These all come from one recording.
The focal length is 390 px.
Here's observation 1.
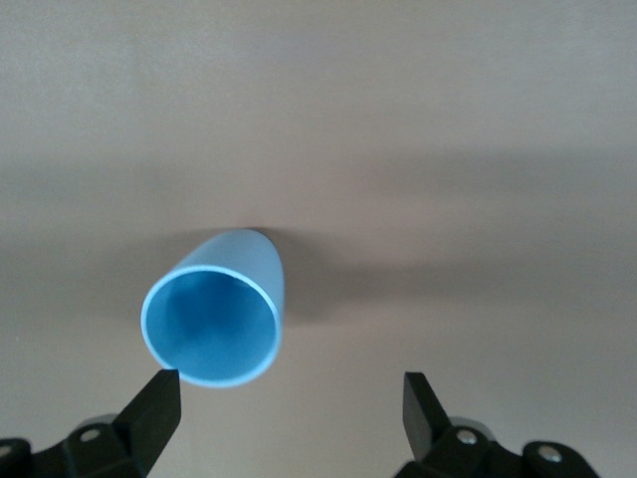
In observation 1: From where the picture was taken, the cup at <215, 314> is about twenty-eight centimetres away.
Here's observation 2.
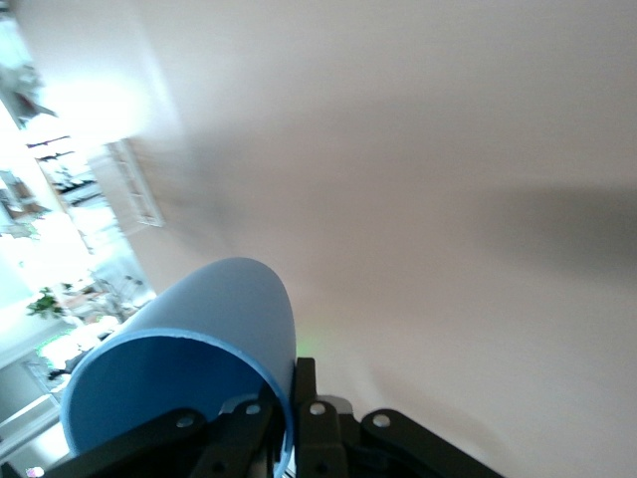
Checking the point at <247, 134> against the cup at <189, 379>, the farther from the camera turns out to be the point at <247, 134>.
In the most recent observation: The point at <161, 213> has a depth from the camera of ninety-six centimetres.
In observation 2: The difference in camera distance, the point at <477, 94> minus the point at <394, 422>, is twenty centimetres.
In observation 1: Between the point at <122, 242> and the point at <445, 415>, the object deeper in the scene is the point at <122, 242>.
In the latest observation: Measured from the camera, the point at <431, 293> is forty-four centimetres away.
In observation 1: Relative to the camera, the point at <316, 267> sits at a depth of thirty-one centimetres.
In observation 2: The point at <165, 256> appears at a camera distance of one hundred eleven centimetres.
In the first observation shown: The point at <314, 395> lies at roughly thirty-five centimetres from the camera.
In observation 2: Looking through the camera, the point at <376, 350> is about fifty-seven centimetres away.
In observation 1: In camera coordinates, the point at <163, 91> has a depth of twenty-seven centimetres.
